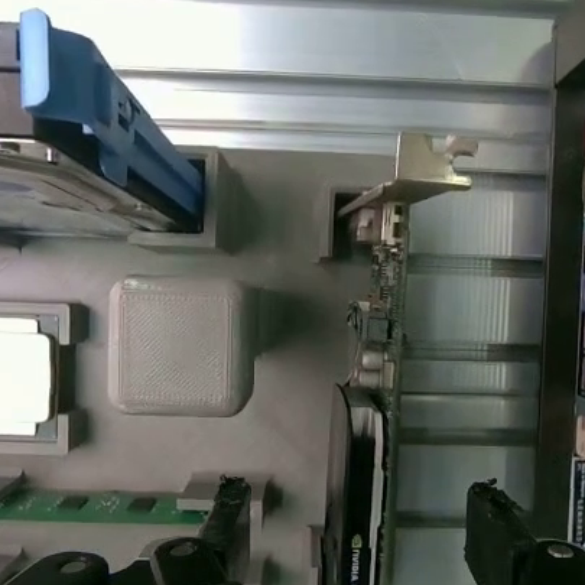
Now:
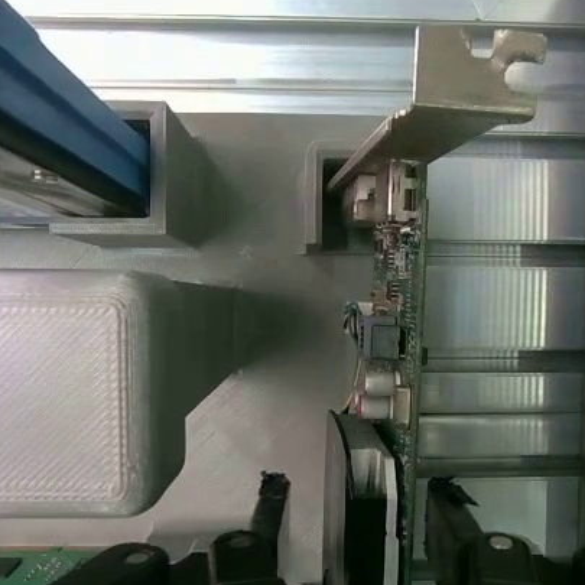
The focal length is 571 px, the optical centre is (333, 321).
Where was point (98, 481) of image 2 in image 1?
[215, 393]
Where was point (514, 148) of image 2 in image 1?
[488, 181]
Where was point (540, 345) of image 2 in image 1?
[504, 340]
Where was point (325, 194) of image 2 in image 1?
[336, 219]
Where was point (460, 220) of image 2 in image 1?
[441, 238]
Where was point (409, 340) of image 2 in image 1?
[394, 328]
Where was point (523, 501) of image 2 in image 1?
[486, 465]
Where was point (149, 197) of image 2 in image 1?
[203, 217]
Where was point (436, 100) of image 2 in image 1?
[411, 176]
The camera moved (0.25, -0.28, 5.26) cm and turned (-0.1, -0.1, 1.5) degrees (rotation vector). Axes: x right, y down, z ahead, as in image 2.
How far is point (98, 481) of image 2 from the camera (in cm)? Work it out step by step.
In image 1: (215, 393)
Lens distortion: small
Without the rotation = (215, 393) rotated by (0.1, 0.1, -1.5) degrees = (218, 395)
Disparity in x = 218 - 98 = 120 px
Pixels from centre = 218 - 333 = -115 px
Depth = (focal length * move right - pixels from centre * move ahead) / disparity = (571 * 0.25 - (-115) * 5.26) / 120 = (142.75 - (-604.9)) / 120 = 747.65 / 120 = 6.2 cm
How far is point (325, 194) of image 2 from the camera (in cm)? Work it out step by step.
In image 1: (336, 219)
Lens distortion: small
Without the rotation = (336, 219) rotated by (0.1, 0.1, -1.5) degrees = (334, 218)
Disparity in y = 218 - 194 = 24 px
Pixels from centre = 218 - 321 = -103 px
Depth = (focal length * move down - pixels from centre * move ahead) / disparity = (571 * (-0.28) - (-103) * 5.26) / 24 = (-159.88 - (-541.78)) / 24 = 381.9 / 24 = 15.9 cm
